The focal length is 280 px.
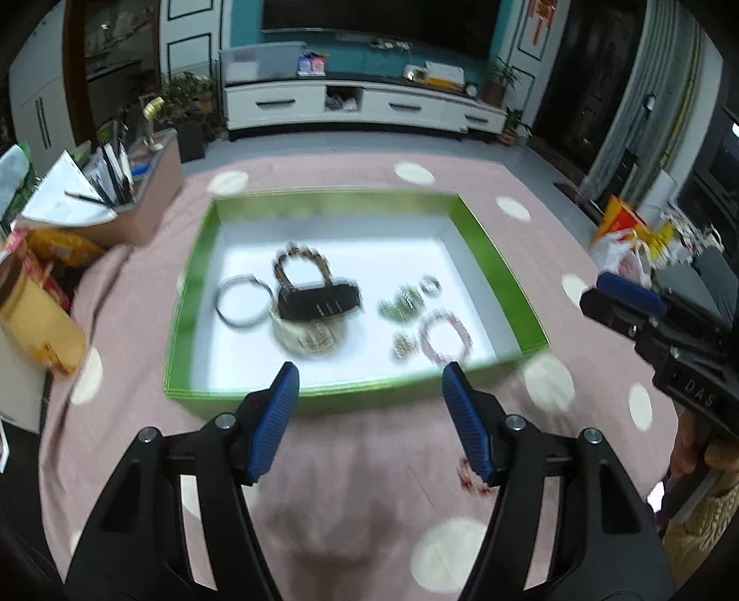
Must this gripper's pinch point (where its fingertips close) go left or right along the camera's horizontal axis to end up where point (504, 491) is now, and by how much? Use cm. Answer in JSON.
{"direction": "right", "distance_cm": 3.2}

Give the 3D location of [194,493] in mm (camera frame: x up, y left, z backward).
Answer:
(-155, 134, -145)

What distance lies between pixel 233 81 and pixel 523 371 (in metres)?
1.836

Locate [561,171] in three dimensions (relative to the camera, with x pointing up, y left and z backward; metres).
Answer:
(1.136, -1.805, -2.038)

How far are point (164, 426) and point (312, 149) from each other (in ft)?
5.205

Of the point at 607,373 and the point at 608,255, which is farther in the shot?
the point at 608,255

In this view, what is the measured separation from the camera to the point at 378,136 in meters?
1.692

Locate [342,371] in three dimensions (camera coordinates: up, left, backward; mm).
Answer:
(-67, 23, -234)

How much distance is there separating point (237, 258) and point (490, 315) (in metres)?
0.280

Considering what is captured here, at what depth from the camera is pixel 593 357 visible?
0.276 metres

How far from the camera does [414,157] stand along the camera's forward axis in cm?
52.6

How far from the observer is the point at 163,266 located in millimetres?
274

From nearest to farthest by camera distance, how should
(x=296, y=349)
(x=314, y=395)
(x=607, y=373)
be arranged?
1. (x=314, y=395)
2. (x=296, y=349)
3. (x=607, y=373)

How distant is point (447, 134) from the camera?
1857mm

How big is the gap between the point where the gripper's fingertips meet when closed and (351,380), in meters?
0.108

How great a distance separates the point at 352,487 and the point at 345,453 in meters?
0.029

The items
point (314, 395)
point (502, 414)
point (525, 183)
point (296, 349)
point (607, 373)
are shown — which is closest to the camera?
point (502, 414)

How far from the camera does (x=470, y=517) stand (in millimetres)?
163

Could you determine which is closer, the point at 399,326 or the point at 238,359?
the point at 238,359

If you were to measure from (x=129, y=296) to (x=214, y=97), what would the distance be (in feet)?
5.791

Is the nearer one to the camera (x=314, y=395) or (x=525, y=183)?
(x=314, y=395)

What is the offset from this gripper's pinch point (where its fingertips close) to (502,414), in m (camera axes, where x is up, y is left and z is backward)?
(-0.005, -0.043, 0.052)

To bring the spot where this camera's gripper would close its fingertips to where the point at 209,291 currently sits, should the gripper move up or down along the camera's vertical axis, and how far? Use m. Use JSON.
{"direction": "up", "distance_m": 0.036}

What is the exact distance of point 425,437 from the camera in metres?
0.207

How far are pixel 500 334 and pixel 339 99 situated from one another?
1.825m

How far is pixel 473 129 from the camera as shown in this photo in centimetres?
193.6

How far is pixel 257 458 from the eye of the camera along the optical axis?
6.4 centimetres
